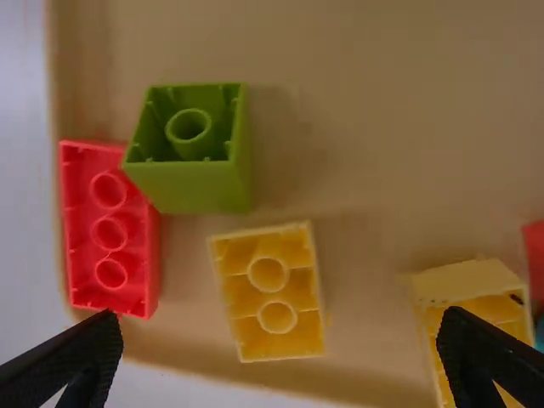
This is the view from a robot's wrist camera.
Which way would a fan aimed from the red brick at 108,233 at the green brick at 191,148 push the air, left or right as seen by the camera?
right
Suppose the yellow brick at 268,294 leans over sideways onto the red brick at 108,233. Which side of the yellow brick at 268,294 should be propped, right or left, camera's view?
left
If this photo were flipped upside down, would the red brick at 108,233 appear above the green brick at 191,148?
yes
